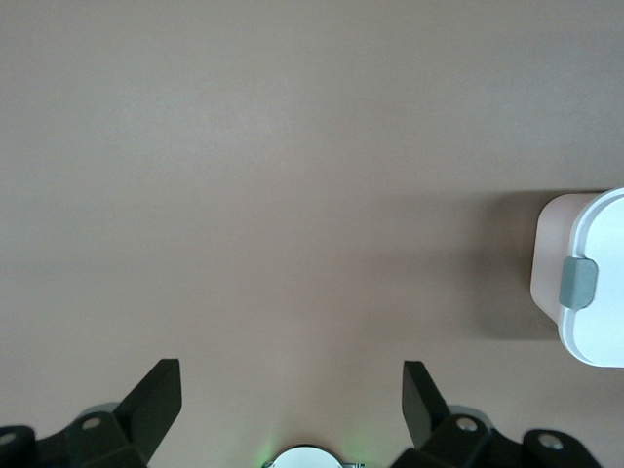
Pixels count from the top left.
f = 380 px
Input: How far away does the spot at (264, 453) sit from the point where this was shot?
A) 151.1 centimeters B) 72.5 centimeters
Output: B
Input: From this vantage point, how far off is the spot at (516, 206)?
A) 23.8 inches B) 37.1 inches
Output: A
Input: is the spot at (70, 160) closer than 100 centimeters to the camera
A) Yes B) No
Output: A
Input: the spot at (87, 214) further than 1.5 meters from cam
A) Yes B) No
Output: B
